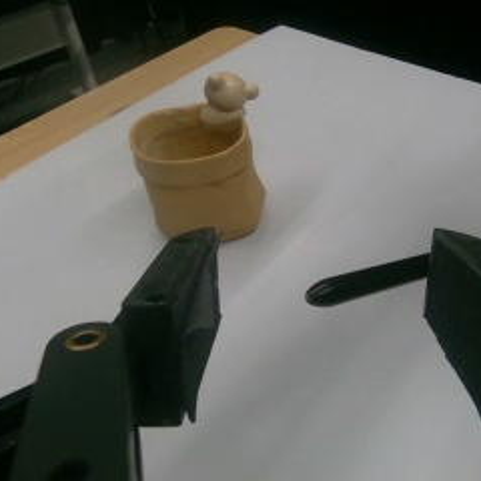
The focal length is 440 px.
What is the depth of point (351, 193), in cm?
35.3
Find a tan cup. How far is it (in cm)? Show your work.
Position in the image: (195, 167)
Edges: (148, 187), (250, 160)
Span in pixels = √((250 − 148)² + (187 − 160)²) = 106 px
Real span ≈ 6.8 cm
Distance from the camera = focal length × real span ÷ span in pixels = 440 × 6.8 ÷ 106 = 28.2 cm
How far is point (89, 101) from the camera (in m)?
0.495
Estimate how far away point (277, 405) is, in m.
0.238
